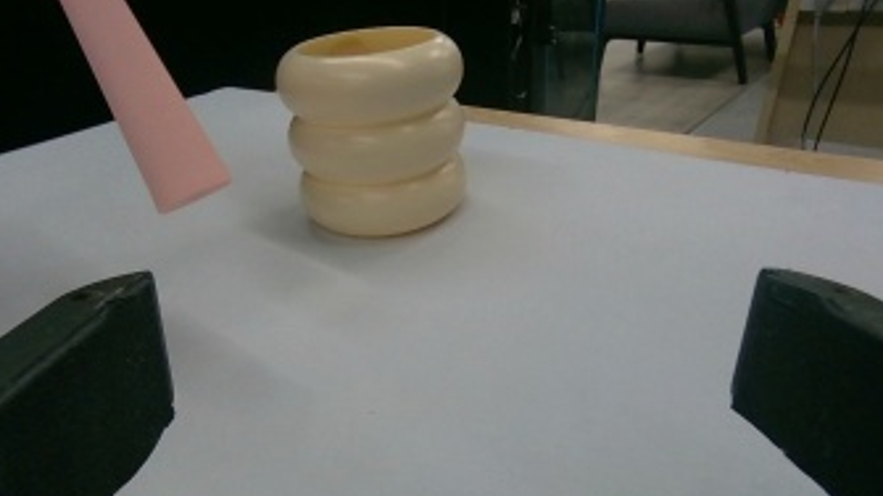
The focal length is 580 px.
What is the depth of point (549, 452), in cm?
19.3
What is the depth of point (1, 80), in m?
0.749
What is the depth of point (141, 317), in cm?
8.3
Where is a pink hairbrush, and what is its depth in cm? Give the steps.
Location: (183, 170)
Endpoints: (109, 99), (166, 72)
Apparent size = √((166 − 109)² + (99 − 72)²) = 63 px
Real size ≈ 2.4 cm
Depth = focal length × real size ÷ apparent size = 580 × 2.4 ÷ 63 = 22.1 cm
